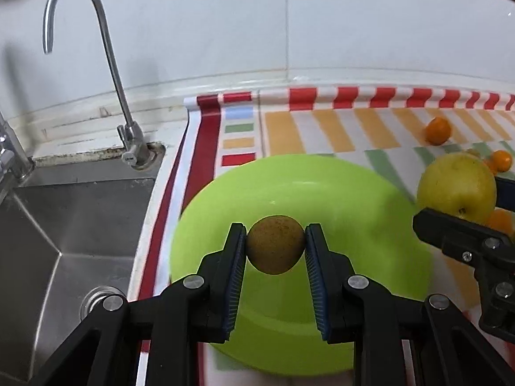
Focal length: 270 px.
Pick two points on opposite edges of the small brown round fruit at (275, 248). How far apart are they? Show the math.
Physical span ≈ 2.6 cm
Endpoints: (275, 215), (275, 274)
Span in the image = 274 - 215 = 59 px
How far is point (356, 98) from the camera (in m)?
0.408
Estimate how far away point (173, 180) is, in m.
0.302
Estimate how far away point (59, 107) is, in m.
0.370
